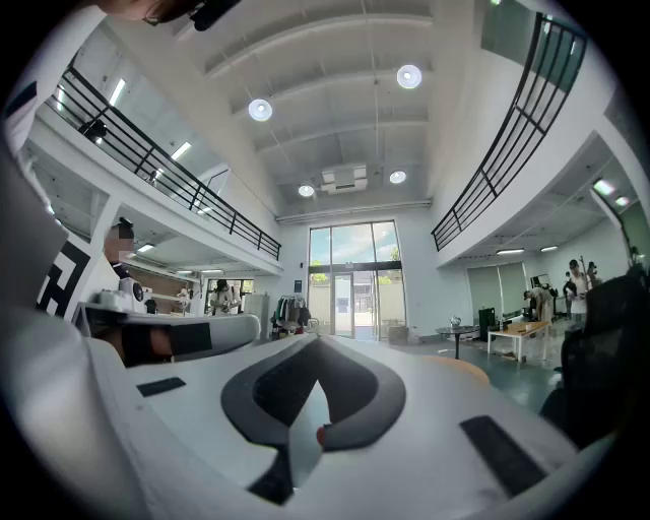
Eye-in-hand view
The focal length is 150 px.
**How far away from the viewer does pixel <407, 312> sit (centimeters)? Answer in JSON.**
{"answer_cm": 423.4}

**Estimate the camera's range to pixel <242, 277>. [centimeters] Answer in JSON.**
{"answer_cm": 606.9}

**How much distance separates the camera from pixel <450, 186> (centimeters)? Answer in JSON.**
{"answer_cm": 323.3}

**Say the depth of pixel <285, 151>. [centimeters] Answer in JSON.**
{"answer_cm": 431.9}

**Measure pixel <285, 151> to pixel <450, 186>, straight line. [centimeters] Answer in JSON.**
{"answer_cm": 501.3}

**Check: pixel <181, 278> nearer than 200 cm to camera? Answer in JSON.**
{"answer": false}

